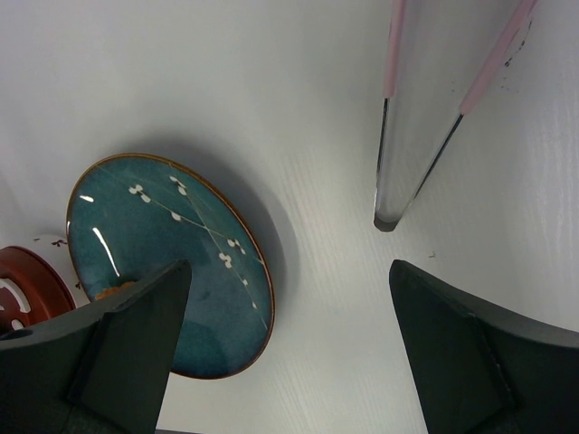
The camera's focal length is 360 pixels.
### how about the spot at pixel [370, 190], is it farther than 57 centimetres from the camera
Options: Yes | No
No

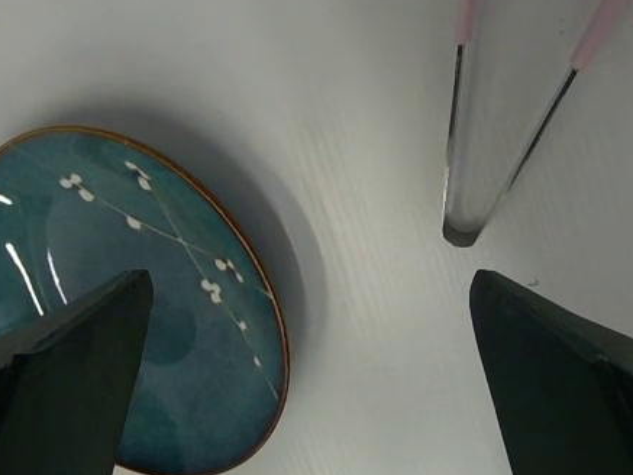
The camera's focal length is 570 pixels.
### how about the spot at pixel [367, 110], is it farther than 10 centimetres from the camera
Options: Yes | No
Yes

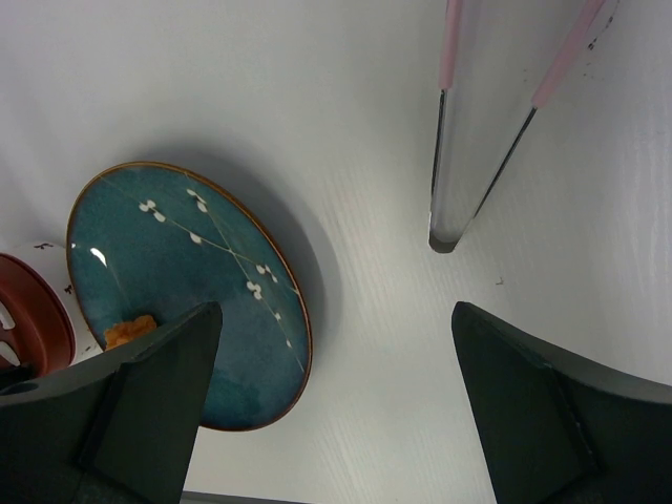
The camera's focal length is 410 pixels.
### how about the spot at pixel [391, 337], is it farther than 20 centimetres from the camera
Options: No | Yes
Yes

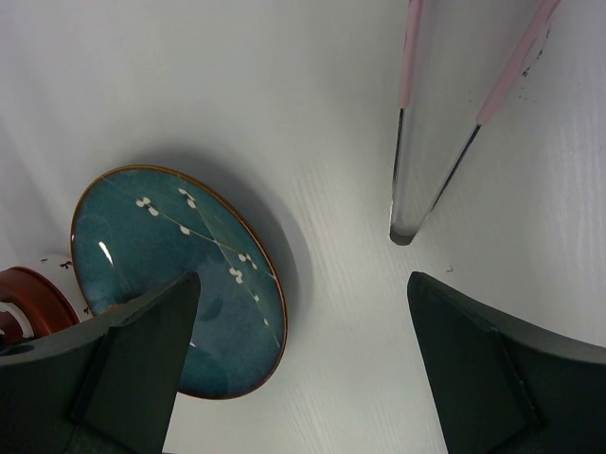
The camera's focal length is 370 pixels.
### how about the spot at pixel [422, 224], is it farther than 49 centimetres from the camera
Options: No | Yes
No

